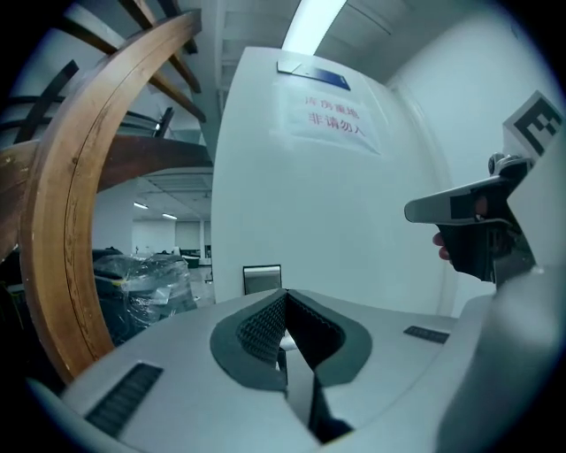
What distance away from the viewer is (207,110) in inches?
34.47

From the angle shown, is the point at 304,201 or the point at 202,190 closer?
the point at 304,201

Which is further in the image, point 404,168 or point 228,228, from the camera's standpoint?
point 404,168

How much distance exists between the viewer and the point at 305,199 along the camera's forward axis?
0.260 meters

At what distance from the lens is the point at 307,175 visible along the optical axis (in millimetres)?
266

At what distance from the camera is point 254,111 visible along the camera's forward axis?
0.842 feet

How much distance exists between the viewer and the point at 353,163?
295 mm

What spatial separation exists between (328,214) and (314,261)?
9.9 cm

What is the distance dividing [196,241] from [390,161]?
17.031ft

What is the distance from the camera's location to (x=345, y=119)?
1.011 ft

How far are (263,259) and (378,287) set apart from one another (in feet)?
0.965

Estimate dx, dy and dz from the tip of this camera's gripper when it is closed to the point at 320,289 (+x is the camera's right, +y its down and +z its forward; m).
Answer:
(0.064, 0.076, 0.139)

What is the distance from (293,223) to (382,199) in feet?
0.844

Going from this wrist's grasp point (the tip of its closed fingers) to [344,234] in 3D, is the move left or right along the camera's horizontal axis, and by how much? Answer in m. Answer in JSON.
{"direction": "right", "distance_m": 0.119}

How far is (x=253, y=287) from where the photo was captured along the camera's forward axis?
220 mm

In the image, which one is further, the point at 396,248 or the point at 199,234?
the point at 199,234

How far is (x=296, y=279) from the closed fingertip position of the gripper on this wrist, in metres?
0.141

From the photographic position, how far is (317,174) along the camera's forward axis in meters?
0.271

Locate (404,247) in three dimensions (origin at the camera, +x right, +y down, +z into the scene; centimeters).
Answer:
(35.0, 6.4, 31.1)

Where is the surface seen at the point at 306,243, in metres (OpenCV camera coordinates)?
(0.042, 0.035, 0.252)

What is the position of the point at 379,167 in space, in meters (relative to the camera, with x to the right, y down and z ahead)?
(0.270, -0.165, 0.316)

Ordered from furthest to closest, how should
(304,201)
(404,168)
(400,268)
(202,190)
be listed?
(202,190), (404,168), (400,268), (304,201)

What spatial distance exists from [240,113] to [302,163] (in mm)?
193

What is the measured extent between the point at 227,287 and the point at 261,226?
5.03 inches

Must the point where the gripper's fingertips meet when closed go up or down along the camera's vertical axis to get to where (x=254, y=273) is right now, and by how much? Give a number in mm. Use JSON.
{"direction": "down", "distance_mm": 32}

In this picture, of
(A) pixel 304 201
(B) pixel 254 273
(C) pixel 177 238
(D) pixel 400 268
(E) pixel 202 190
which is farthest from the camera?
(C) pixel 177 238

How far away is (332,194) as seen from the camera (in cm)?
27.3
